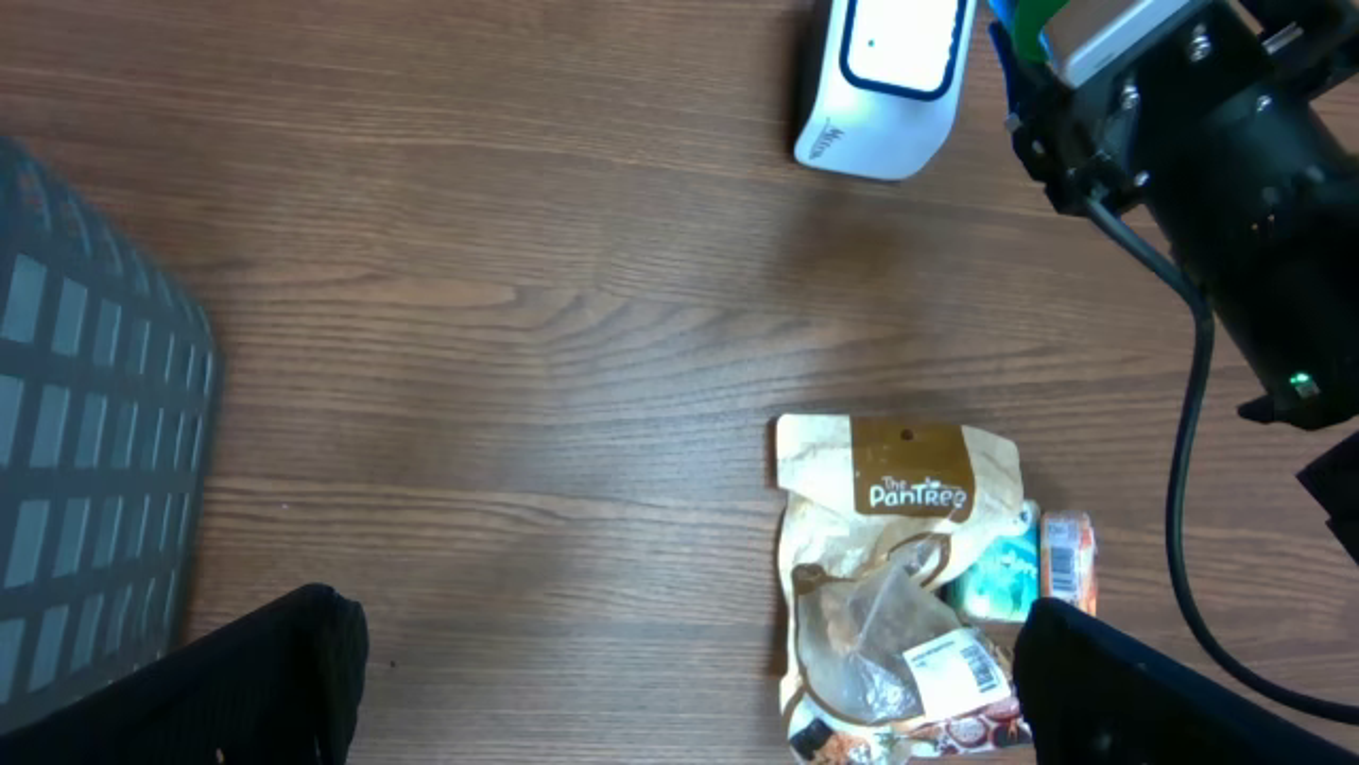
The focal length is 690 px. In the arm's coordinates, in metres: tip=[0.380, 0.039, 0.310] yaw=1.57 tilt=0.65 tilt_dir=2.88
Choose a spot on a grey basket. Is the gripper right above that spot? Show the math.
Grey basket: at (111, 360)
Going straight down, the gripper lands at: (572, 531)
Offset right in the picture ≈ -0.179 m
Offset up in the picture ≈ 0.067 m
Picture right, in the arm's axes = (cos(yaw), sin(yaw)) = (cos(1.57), sin(1.57)) = (0.001, 1.000)
Picture up, in the arm's axes = (-sin(yaw), cos(yaw)) = (-1.000, 0.001)
Move = offset right × picture right + offset up × picture up = -0.179 × (0.001, 1.000) + 0.067 × (-1.000, 0.001) = (-0.067, -0.179) m
Target = tip + move = (0.380, 0.039) + (-0.067, -0.179) = (0.313, -0.140) m
Length of the move = √((-0.067)² + (-0.179)²) = 0.191 m
Lined up (within 0.02 m)? 0.191 ≥ 0.02, so no
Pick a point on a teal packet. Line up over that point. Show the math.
Teal packet: at (992, 593)
Going straight down, the gripper lands at: (572, 531)
Offset right in the picture ≈ 0.252 m
Offset up in the picture ≈ -0.036 m
Picture right, in the arm's axes = (cos(yaw), sin(yaw)) = (cos(1.57), sin(1.57)) = (0.001, 1.000)
Picture up, in the arm's axes = (-sin(yaw), cos(yaw)) = (-1.000, 0.001)
Move = offset right × picture right + offset up × picture up = 0.252 × (0.001, 1.000) + (-0.036) × (-1.000, 0.001) = (0.036, 0.252) m
Target = tip + move = (0.380, 0.039) + (0.036, 0.252) = (0.416, 0.291) m
Length of the move = √(0.036² + 0.252²) = 0.255 m
Already lined up (within 0.02 m)? 0.255 ≥ 0.02, so no
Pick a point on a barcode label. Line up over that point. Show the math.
Barcode label: at (973, 655)
Going straight down, the gripper lands at: (572, 531)
Offset right in the picture ≈ 0.217 m
Offset up in the picture ≈ -0.065 m
Picture right, in the arm's axes = (cos(yaw), sin(yaw)) = (cos(1.57), sin(1.57)) = (0.001, 1.000)
Picture up, in the arm's axes = (-sin(yaw), cos(yaw)) = (-1.000, 0.001)
Move = offset right × picture right + offset up × picture up = 0.217 × (0.001, 1.000) + (-0.065) × (-1.000, 0.001) = (0.065, 0.217) m
Target = tip + move = (0.380, 0.039) + (0.065, 0.217) = (0.445, 0.256) m
Length of the move = √(0.065² + 0.217²) = 0.227 m
Already lined up (within 0.02 m)? 0.227 ≥ 0.02, so no
